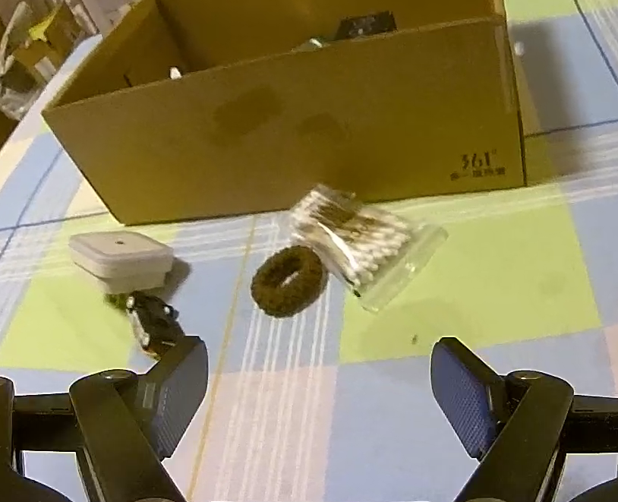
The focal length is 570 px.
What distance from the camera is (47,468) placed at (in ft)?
0.974

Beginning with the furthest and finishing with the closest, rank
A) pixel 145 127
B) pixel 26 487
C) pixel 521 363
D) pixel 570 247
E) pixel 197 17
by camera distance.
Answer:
pixel 197 17
pixel 145 127
pixel 570 247
pixel 521 363
pixel 26 487

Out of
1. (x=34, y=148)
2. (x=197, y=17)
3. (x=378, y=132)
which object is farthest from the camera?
(x=34, y=148)

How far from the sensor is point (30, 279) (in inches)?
18.44

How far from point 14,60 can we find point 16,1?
0.669 meters

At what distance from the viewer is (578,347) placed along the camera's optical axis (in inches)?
10.63

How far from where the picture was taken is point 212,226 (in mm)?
436

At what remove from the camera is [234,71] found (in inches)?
12.76

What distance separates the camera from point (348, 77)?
0.315 meters

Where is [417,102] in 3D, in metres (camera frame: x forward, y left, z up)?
(0.321, -0.064, 0.086)

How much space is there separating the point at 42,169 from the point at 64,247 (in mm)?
169

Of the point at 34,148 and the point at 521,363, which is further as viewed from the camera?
the point at 34,148

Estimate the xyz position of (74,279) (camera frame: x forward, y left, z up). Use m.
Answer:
(0.447, 0.195, -0.026)

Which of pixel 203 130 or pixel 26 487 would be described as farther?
pixel 203 130

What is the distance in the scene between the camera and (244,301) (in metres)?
0.372

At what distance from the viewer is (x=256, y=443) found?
0.296 meters

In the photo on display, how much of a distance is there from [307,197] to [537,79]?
0.221 m

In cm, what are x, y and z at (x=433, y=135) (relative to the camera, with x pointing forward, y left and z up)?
(33.8, -7.6, 7.0)

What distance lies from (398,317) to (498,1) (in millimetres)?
187

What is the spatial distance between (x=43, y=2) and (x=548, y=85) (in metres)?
1.787

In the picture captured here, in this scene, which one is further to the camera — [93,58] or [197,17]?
[197,17]

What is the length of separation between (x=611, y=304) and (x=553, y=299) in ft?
0.109

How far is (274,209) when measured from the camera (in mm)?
419
